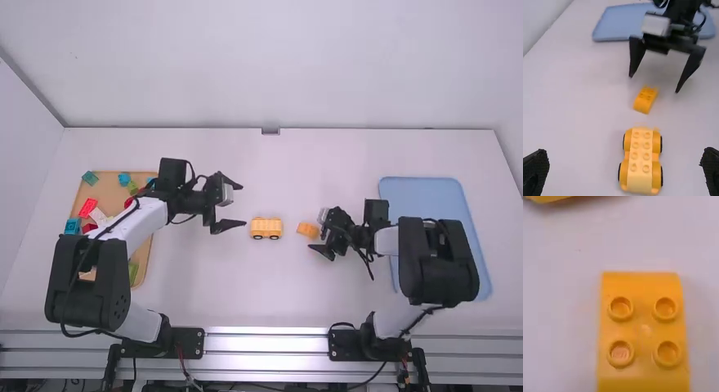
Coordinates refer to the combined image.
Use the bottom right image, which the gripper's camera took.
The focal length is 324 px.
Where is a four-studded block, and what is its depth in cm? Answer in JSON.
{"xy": [644, 352], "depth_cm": 10.9}
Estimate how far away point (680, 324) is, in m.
0.115
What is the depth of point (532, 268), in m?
0.148
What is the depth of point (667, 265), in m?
0.152
